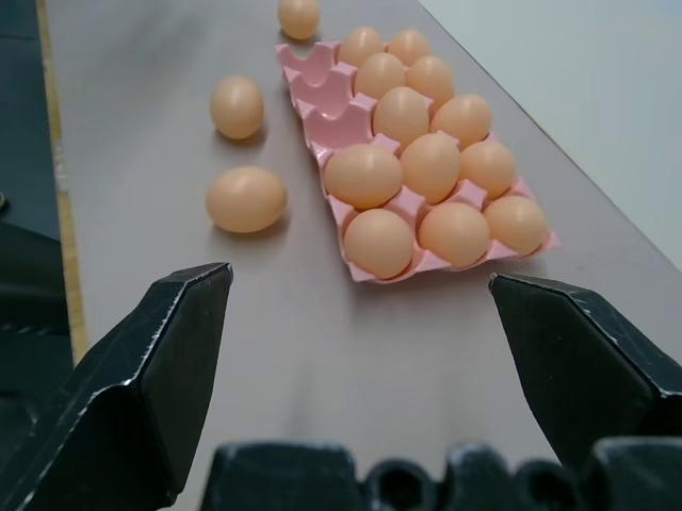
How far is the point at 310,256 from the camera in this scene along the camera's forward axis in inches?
10.15

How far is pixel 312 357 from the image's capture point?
215 millimetres

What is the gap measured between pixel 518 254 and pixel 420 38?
0.22m

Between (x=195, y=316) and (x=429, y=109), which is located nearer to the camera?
(x=195, y=316)

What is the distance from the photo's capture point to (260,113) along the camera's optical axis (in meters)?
0.30

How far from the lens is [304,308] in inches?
9.19

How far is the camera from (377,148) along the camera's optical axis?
0.25 m

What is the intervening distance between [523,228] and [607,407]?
0.649ft

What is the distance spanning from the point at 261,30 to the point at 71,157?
23.8 cm

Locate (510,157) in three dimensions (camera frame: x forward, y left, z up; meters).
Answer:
(0.279, -0.117, 0.066)

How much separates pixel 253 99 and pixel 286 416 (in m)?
0.21

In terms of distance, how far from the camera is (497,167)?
0.27 meters

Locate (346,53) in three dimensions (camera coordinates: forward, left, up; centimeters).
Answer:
(34.3, -1.0, 16.6)

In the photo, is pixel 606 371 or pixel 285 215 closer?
pixel 606 371

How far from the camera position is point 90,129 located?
0.988 feet

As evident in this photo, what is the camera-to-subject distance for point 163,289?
72mm

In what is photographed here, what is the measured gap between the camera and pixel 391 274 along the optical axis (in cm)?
22.9

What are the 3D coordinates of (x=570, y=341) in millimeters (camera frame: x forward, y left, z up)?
(72, -41, -15)

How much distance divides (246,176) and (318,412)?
0.445ft

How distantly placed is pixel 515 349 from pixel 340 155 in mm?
185

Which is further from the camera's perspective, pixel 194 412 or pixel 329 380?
pixel 329 380

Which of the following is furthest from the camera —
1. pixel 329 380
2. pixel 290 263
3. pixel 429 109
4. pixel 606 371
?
pixel 429 109

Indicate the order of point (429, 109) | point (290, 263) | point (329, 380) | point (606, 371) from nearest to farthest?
point (606, 371), point (329, 380), point (290, 263), point (429, 109)
